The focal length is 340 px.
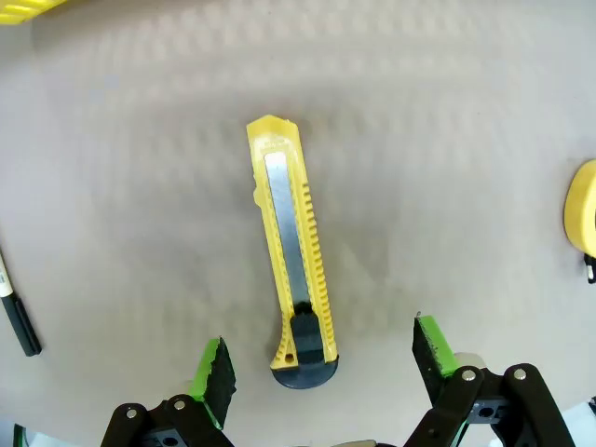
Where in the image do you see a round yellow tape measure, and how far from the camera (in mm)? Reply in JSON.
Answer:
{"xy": [583, 218], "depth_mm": 141}

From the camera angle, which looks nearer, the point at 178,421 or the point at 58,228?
the point at 178,421

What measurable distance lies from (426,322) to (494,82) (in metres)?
0.120

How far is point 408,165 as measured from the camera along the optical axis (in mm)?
152

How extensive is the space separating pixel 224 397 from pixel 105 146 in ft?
0.430

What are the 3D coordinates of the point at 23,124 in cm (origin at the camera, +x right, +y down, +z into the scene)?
(-16.1, -6.0, 14.5)

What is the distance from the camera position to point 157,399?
198mm

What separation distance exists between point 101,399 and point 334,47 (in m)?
0.276

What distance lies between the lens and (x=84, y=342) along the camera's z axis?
186 mm

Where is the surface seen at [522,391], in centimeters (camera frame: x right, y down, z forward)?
(6.5, 4.8, 7.4)

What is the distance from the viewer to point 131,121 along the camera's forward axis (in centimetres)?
14.6

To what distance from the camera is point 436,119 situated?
145mm

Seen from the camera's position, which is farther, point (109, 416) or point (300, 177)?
point (109, 416)

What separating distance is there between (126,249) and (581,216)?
0.254m

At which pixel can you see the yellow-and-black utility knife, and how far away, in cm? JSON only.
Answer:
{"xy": [290, 251], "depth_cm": 15.5}

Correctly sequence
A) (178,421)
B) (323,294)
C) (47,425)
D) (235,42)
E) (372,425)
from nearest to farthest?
(178,421), (235,42), (323,294), (372,425), (47,425)

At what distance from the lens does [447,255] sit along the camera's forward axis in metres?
0.164

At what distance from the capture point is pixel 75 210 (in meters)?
0.160

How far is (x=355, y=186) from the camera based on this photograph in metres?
0.155
